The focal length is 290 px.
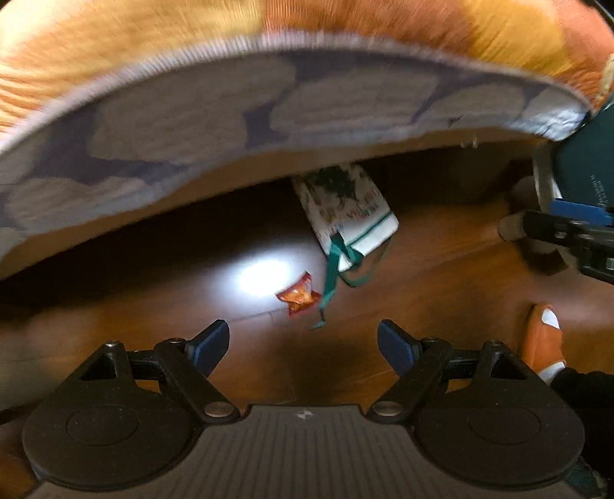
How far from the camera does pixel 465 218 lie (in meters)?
0.46

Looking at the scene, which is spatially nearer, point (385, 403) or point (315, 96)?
point (385, 403)

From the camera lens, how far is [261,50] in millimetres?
104

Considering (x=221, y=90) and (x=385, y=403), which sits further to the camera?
(x=221, y=90)

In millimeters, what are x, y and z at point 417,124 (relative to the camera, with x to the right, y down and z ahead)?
(90, -104, 201)

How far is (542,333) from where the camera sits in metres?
0.40

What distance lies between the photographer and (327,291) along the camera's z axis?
16.90 inches

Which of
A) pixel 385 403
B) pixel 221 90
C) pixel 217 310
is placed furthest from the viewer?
pixel 217 310

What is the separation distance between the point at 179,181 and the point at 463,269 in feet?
1.50

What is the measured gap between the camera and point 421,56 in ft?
0.39

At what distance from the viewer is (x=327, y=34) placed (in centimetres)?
10.1

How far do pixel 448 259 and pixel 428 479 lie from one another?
47.4cm

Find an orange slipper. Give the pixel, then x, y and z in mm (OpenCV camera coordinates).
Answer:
[543, 338], at (461, 160, 394)

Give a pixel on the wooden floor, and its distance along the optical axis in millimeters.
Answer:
[441, 269], 449 millimeters

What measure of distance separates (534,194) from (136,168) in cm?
70.1

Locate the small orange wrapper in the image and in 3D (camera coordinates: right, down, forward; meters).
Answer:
(299, 296), at (-0.006, 0.062, 0.430)

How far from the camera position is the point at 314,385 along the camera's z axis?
41.8 centimetres

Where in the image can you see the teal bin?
(587, 161)

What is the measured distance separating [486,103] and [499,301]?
0.40 metres

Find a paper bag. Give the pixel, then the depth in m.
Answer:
(347, 209), 0.435 m

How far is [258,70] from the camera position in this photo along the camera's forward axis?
0.382 ft

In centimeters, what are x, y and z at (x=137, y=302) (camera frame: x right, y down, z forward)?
(-28.0, 8.0, 42.5)
